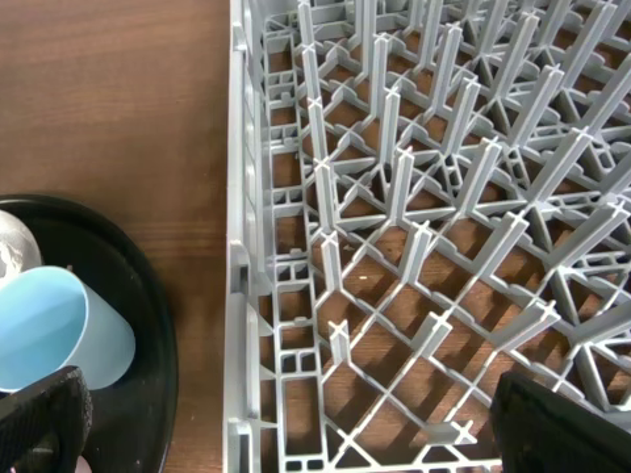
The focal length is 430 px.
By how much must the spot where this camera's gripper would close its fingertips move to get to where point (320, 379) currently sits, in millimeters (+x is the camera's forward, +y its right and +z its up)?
(201, 9, -64)

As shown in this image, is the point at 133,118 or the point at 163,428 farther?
the point at 133,118

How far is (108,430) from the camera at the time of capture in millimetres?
300

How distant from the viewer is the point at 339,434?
0.913ft

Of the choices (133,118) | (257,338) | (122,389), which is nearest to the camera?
(257,338)

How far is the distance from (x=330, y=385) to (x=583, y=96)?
1.070 feet

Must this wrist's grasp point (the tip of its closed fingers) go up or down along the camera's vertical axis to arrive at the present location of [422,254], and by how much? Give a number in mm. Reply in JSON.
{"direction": "up", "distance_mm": 24}

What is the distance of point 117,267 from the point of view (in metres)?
0.356

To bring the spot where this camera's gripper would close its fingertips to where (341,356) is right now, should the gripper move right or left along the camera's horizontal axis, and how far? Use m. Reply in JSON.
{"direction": "right", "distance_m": 0.023}

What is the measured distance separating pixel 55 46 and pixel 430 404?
569 millimetres

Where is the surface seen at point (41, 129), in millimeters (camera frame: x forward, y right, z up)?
(443, -298, 117)

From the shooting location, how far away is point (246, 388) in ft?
0.726

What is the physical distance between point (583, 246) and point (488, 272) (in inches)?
2.35

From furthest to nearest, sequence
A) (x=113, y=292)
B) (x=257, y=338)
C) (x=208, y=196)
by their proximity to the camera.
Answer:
(x=208, y=196) → (x=113, y=292) → (x=257, y=338)

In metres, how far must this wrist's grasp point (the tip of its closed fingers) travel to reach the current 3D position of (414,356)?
0.214

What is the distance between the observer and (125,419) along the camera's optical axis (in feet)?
0.993

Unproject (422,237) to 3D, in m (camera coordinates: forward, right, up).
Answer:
(0.249, 0.061, 0.000)

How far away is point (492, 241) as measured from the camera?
0.912ft

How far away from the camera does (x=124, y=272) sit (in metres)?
0.354

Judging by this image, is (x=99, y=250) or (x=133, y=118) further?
(x=133, y=118)

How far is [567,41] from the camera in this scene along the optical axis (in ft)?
1.397

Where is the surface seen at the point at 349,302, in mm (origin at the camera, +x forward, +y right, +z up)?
(323, 25, -50)

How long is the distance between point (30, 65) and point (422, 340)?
1.784 feet

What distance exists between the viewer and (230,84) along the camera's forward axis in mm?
302

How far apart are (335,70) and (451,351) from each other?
0.942 ft

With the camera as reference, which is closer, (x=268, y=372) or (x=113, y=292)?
(x=268, y=372)

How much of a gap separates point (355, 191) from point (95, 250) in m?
0.233
